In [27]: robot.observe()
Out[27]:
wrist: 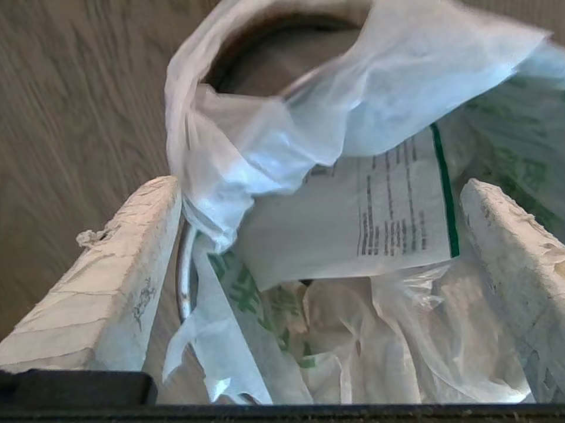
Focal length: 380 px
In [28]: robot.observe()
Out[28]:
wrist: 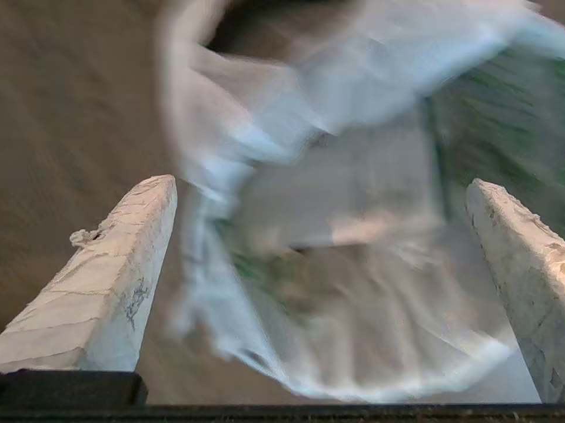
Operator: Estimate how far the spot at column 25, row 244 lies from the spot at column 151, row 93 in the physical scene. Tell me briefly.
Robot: Straight line: 245 mm.
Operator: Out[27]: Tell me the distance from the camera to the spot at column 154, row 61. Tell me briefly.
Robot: About 407 mm from the camera.
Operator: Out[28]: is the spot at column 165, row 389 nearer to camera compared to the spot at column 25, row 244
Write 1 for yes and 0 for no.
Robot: 0
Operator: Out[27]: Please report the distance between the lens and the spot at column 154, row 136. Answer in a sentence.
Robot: Its depth is about 438 mm.
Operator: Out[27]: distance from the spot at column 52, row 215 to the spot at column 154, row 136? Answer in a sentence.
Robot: They're about 154 mm apart.
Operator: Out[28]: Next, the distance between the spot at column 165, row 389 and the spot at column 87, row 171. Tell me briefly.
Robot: Approximately 390 mm.
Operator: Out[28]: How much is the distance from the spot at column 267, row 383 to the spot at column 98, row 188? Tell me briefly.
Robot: Close to 437 mm.
